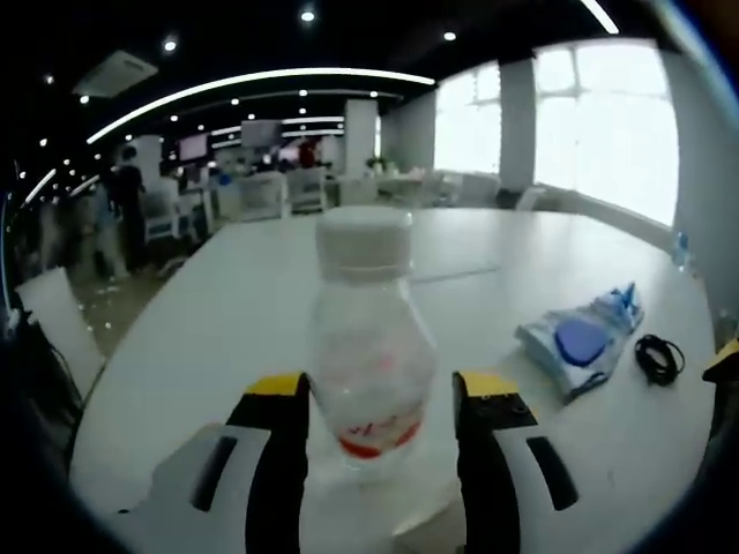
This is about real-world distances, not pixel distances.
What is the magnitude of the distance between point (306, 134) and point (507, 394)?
251.67 inches

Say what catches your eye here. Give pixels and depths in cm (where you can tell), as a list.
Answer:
- white table (231, 312): 31.7 cm
- clear plastic bottle (370, 346)

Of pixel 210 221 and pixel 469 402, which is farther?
pixel 210 221

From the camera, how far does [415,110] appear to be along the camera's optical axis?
4.38 m

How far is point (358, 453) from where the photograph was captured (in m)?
0.09

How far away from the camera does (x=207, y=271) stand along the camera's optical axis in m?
0.44

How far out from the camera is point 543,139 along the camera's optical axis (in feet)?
6.62

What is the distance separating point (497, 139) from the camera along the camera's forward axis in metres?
2.72

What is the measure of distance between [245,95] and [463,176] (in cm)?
445.8

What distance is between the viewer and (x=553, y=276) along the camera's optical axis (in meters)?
0.43

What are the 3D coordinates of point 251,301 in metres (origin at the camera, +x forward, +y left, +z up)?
(0.347, 0.202, -0.048)

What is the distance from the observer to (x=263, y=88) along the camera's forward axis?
341.3cm

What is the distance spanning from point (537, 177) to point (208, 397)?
123.18 inches

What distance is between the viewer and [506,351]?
0.25 meters

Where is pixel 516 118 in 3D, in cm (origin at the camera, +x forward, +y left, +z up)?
(224.9, -169.6, 189.3)

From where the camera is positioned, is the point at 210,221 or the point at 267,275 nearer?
the point at 267,275

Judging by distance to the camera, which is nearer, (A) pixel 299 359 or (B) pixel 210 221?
(A) pixel 299 359

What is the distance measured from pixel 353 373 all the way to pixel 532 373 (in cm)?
23.6
